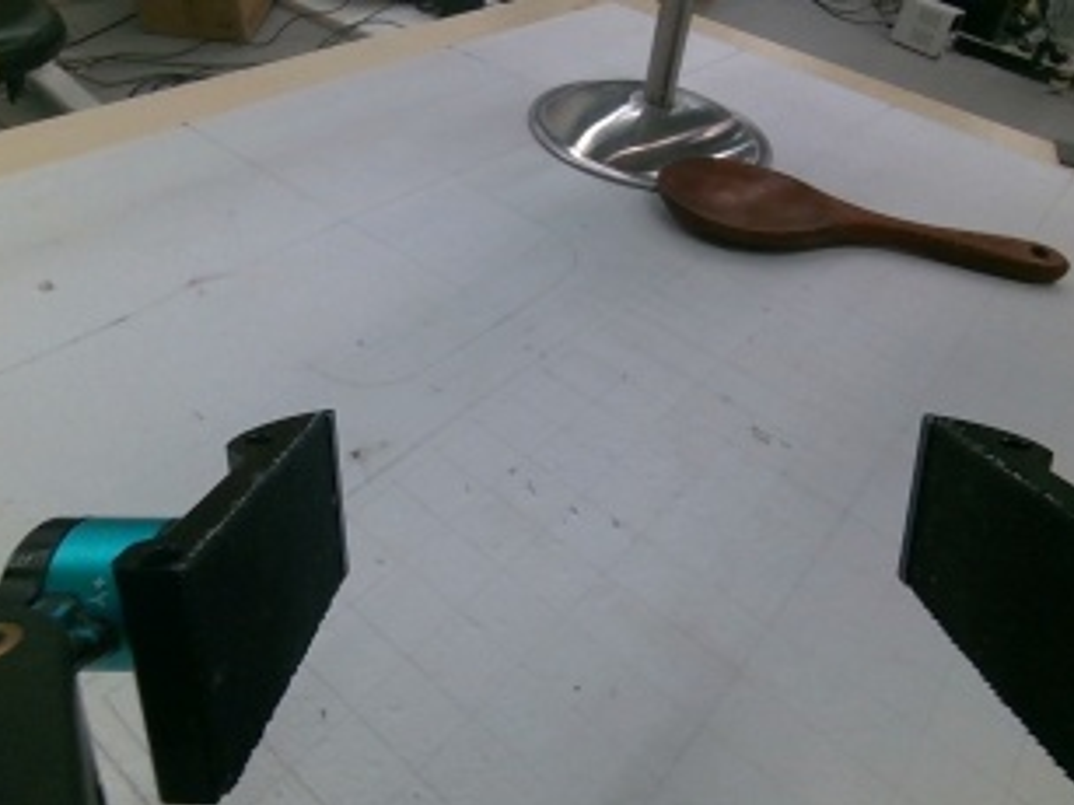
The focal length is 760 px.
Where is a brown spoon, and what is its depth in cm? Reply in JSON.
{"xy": [743, 204], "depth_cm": 38.6}
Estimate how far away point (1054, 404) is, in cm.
32.2
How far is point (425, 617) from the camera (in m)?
0.22
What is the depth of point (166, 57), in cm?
187.5
